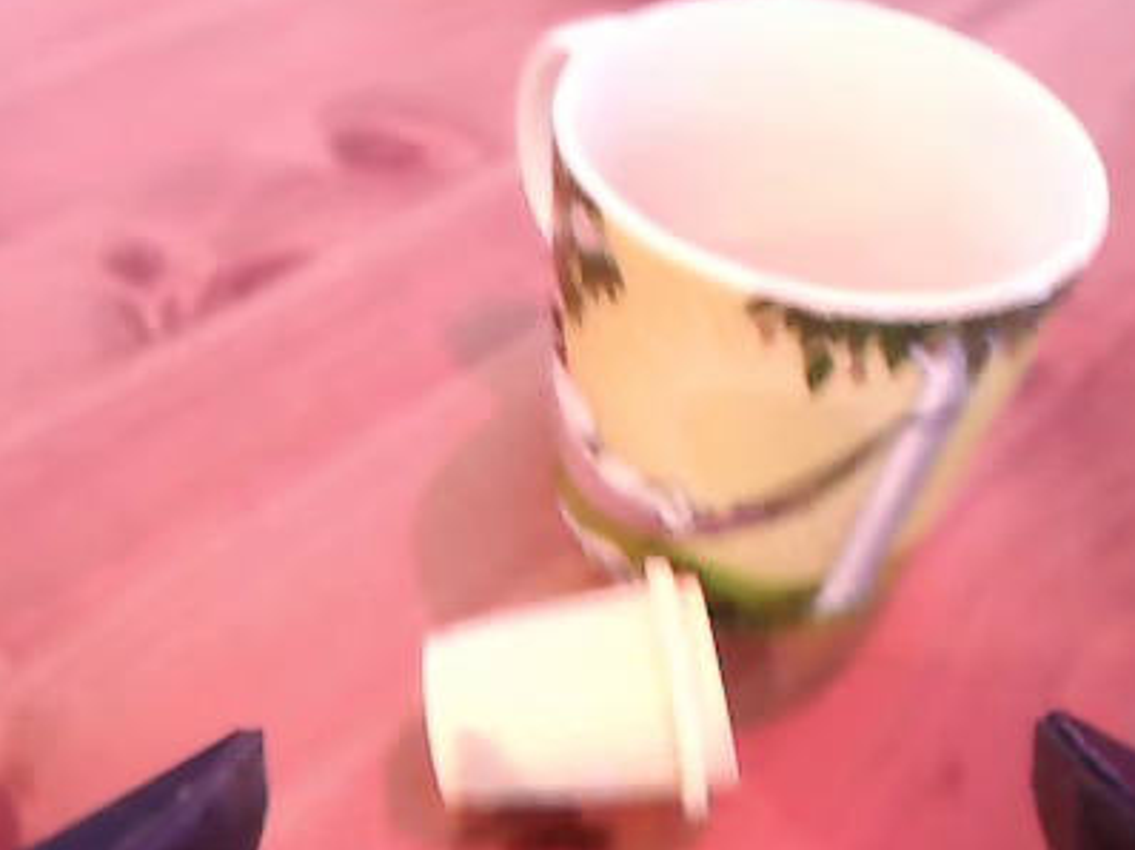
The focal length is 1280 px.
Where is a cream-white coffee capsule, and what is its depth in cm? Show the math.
Position in the image: (583, 694)
Edges: (430, 743), (723, 682)
Apparent span = sqrt((723 - 430)^2 + (743 - 682)^2) = 299 px
Physical span: about 4.4 cm
Depth = focal length * physical span / apparent span = 1280 * 4.4 / 299 = 18.8 cm
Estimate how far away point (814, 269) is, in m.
0.247
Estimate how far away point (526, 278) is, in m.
0.287
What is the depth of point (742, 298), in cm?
16.8
